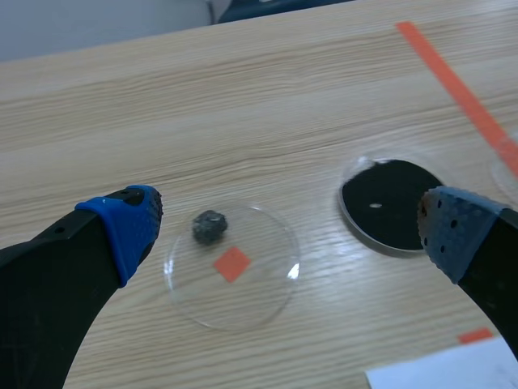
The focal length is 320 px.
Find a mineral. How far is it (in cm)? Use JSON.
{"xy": [210, 226], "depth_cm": 21.1}
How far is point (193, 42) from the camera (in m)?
0.36
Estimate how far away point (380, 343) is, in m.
0.19
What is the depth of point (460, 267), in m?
0.09
